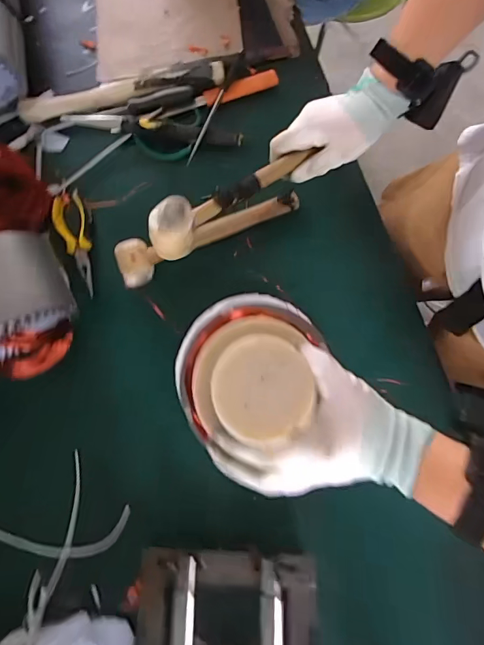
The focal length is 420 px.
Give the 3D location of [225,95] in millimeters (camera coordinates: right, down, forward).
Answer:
(-28, -364, 607)

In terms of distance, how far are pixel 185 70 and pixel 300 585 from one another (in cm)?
69.5

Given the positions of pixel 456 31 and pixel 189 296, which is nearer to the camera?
pixel 456 31

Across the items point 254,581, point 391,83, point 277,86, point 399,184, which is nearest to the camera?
point 391,83

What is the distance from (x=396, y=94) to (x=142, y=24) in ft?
1.703

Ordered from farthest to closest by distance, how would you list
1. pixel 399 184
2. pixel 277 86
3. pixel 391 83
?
pixel 399 184 > pixel 277 86 > pixel 391 83

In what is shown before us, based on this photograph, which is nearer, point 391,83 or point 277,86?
point 391,83

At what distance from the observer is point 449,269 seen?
1.550ft

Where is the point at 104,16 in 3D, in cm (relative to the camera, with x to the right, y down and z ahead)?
(-25.0, -55.7, 65.6)

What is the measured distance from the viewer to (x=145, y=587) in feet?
1.839

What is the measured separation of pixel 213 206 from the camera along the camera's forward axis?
0.421 metres

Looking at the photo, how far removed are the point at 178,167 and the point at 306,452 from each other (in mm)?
441

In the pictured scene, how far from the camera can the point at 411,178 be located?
704 millimetres

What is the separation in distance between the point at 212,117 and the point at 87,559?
607mm

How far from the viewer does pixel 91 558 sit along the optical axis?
56.9cm

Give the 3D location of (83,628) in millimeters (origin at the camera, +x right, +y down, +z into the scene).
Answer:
(-180, 327, 548)

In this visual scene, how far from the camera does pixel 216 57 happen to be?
0.629 m

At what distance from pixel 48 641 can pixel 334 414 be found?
429 millimetres

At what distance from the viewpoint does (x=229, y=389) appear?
33.7 cm

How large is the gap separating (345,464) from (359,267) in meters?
0.320

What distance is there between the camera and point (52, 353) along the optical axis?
0.553 meters

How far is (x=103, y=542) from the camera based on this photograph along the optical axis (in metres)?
0.571

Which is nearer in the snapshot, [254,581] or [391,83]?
[391,83]
